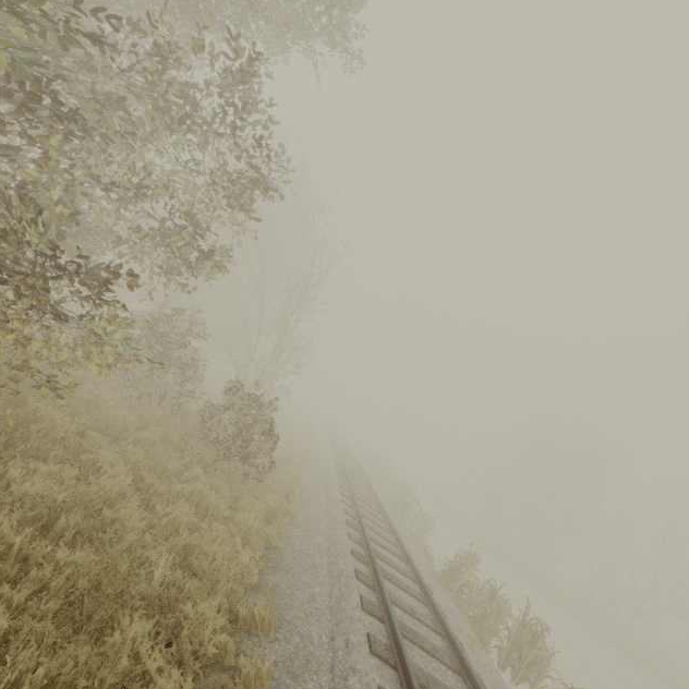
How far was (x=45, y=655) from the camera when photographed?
2.88 meters

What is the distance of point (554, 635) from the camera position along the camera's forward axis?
1766 cm

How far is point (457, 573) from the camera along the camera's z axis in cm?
1093

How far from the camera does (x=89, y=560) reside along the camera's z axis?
3.81 m

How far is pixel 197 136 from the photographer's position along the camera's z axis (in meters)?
5.31

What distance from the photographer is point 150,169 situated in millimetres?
5426

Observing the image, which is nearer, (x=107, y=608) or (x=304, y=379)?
(x=107, y=608)

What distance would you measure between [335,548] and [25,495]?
5.86m

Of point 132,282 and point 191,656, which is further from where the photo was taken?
point 132,282

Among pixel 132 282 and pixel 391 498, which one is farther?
pixel 391 498

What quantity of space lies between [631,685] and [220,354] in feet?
104

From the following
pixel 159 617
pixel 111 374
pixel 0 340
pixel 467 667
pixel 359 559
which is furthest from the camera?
pixel 111 374

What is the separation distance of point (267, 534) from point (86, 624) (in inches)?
146

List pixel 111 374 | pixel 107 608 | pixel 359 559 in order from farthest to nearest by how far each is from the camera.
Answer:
pixel 111 374, pixel 359 559, pixel 107 608

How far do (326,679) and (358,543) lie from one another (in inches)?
188

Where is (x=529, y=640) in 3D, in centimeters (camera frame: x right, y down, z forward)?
(478, 767, 900)

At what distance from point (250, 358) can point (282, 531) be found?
9.86 m

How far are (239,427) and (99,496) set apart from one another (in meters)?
4.19
